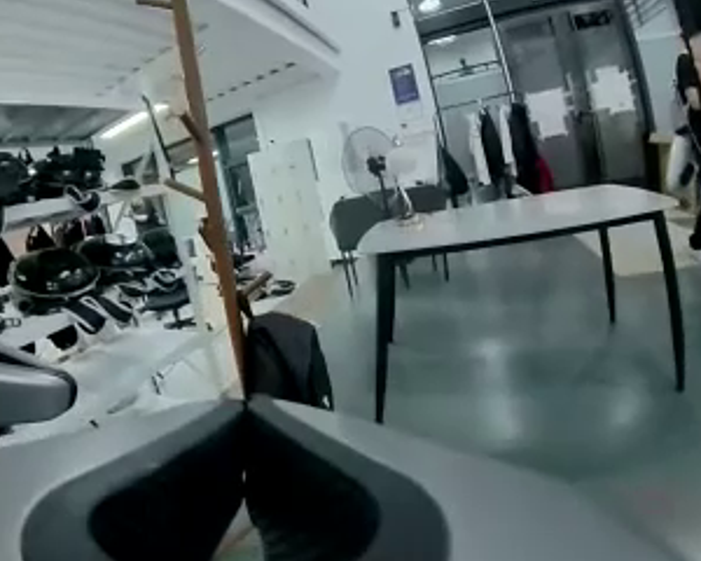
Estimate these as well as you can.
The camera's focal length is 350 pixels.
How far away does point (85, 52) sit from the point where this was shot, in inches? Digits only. 80.5
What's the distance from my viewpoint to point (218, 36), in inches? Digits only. 103.7
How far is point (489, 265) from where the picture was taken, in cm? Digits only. 319.0
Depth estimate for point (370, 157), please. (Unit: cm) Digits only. 355.6
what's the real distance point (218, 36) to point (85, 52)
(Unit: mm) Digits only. 1244
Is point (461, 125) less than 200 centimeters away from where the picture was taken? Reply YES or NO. NO
